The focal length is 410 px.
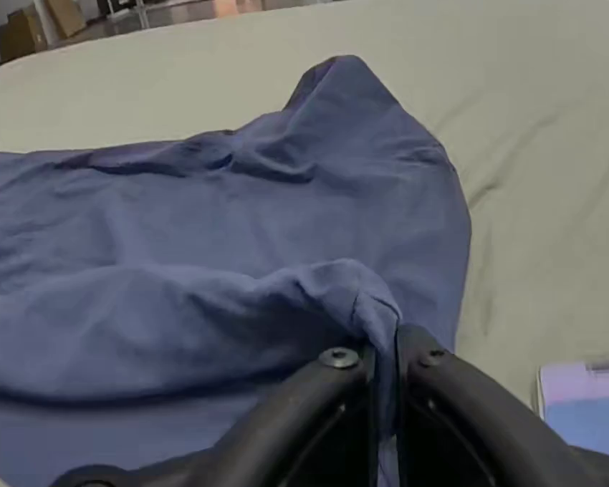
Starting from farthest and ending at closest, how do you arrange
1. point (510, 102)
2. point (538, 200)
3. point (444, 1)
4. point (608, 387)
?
point (444, 1), point (510, 102), point (538, 200), point (608, 387)

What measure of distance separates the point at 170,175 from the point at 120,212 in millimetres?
64

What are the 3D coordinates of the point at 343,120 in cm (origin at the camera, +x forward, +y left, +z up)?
(37.1, -3.5, 11.5)

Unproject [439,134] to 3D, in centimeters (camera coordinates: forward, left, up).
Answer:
(37.0, -13.1, 10.5)

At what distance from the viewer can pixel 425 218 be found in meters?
0.267

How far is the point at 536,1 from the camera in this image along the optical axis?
2.284 ft

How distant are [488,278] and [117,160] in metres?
0.381

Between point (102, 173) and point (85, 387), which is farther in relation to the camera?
point (102, 173)

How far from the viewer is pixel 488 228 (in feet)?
0.892

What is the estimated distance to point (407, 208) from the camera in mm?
280

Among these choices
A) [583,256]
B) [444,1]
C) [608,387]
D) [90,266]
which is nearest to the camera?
[608,387]

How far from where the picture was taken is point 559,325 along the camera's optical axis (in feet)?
0.674

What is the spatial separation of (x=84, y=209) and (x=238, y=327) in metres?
0.292

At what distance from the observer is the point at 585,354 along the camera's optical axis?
0.613 ft

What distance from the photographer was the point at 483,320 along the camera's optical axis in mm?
223

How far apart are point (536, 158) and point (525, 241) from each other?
109 mm

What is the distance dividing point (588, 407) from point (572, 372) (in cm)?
2.2

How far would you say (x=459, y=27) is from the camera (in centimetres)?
60.0

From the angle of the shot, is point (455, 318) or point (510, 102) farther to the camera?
point (510, 102)

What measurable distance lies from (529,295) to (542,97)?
0.946 ft

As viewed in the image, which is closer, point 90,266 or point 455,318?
point 455,318

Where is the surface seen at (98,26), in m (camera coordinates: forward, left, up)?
(4.962, 3.177, 2.903)

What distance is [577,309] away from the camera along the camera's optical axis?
0.208 m
